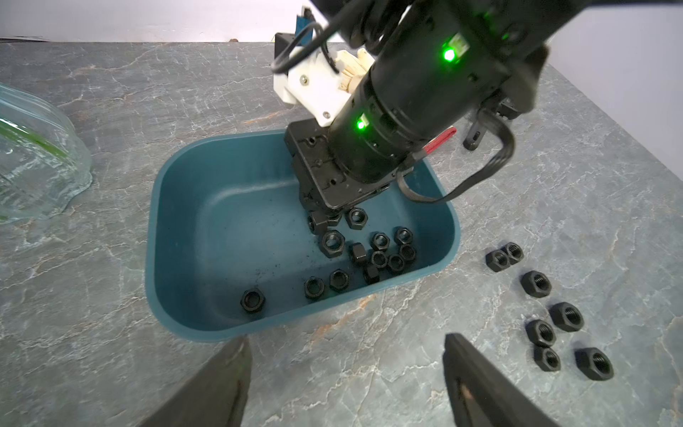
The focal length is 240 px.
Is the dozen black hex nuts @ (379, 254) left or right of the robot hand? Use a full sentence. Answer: In the photo, the dozen black hex nuts @ (379, 254) is found to the right of the gripper.
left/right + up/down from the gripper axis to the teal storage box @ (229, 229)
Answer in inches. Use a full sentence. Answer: The alignment correction needed for the teal storage box @ (229, 229) in gripper coordinates is 4.6 in left and 1.6 in down.
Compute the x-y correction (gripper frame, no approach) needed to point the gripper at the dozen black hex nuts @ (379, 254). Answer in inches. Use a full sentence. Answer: The alignment correction needed for the dozen black hex nuts @ (379, 254) in the tool frame is 1.4 in right and 2.5 in down.
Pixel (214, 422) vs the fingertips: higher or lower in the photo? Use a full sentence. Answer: In the photo, pixel (214, 422) appears lower than the fingertips.
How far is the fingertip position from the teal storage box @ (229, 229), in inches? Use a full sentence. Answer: The Euclidean distance from the gripper fingertips to the teal storage box @ (229, 229) is 7.6 in.
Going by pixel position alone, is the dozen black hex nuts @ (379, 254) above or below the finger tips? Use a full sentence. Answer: The dozen black hex nuts @ (379, 254) appears above the finger tips in the photo.
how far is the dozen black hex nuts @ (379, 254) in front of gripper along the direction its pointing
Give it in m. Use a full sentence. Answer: For the fingertips to be even with the dozen black hex nuts @ (379, 254), the arm must advance 0.141 m.
